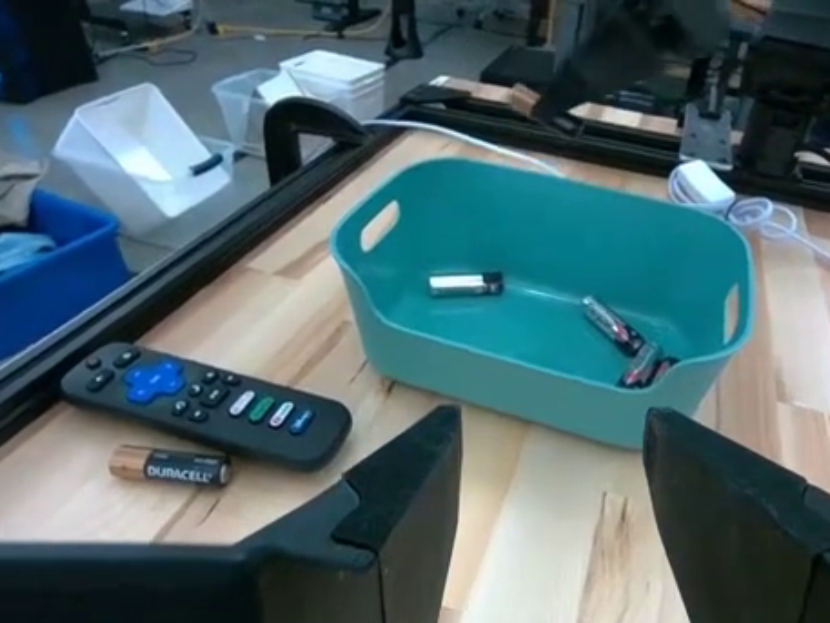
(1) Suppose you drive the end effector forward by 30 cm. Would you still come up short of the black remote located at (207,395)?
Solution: no
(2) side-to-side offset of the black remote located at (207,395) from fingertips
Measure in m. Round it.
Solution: 0.15 left
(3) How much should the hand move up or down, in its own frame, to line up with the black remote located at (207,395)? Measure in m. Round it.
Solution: 0.07 down
